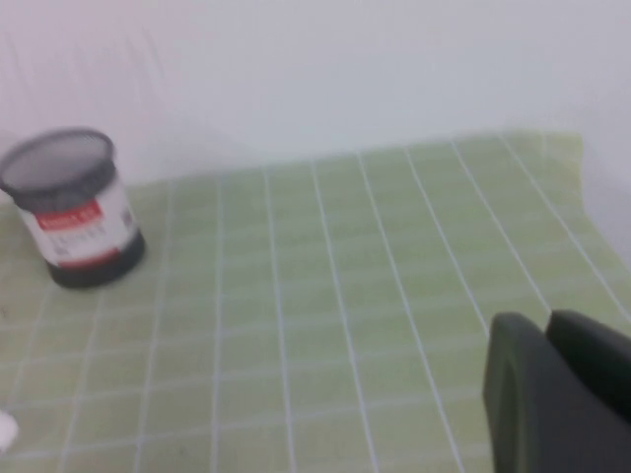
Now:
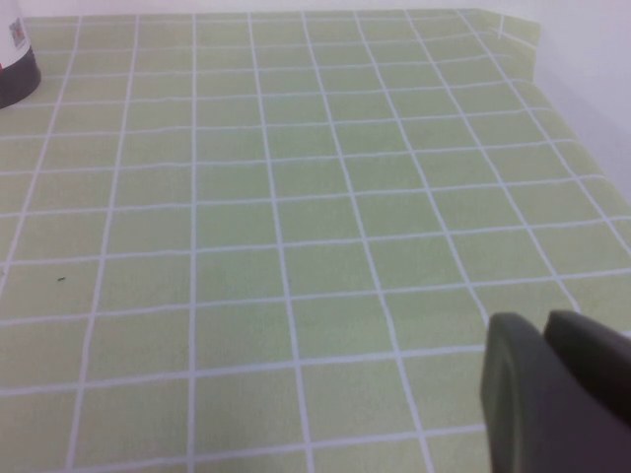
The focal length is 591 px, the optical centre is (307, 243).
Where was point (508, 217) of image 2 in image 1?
hidden
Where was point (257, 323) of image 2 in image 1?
out of view
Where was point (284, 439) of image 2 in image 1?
out of view
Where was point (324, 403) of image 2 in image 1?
out of view
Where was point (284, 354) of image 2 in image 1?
out of view
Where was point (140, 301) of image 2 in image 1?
out of view
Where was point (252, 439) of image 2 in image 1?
out of view
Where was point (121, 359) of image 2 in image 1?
out of view
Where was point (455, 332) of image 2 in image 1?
out of view
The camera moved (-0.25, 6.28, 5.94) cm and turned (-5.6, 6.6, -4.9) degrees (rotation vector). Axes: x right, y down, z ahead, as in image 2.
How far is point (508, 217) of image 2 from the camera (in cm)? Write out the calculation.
Match in image 1: hidden, so can't triangulate
Estimated depth ≈ 37.1 cm
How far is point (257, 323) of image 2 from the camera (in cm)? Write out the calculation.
Match in image 1: out of view, so can't triangulate
Estimated depth ≈ 30.5 cm
